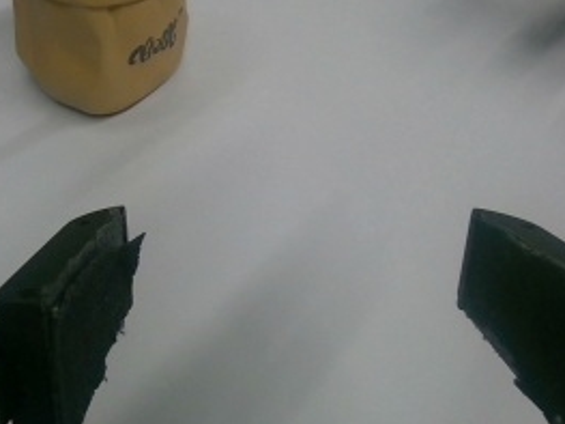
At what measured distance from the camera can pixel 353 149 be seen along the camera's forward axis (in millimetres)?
257

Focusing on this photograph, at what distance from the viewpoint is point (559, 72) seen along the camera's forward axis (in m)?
0.343

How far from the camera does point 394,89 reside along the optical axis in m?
0.292

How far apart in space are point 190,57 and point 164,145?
6.8 centimetres

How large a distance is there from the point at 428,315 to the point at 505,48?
23.0cm

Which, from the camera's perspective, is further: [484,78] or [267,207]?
[484,78]

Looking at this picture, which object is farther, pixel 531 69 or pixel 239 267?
pixel 531 69

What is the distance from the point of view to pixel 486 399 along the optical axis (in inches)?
7.84

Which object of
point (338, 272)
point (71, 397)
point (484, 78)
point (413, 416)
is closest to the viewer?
point (71, 397)

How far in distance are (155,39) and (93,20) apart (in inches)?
1.31

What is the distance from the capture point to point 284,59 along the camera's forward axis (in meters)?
0.284

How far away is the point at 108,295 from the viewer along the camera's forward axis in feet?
0.273

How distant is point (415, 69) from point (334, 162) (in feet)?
0.349

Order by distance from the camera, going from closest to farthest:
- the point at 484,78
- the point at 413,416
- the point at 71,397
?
the point at 71,397
the point at 413,416
the point at 484,78

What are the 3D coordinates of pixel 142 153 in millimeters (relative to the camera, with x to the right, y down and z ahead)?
(-68, -28, 223)

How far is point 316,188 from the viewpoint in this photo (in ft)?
0.778

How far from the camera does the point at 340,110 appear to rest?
0.271m

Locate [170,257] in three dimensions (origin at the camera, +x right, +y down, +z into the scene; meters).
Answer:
(-0.048, 0.019, 0.199)

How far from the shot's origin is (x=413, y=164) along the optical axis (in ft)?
0.857

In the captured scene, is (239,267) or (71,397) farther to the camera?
(239,267)

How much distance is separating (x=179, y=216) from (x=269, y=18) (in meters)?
0.162

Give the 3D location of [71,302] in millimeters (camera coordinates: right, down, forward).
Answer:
(-32, 14, 69)

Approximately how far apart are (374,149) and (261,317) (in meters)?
0.119
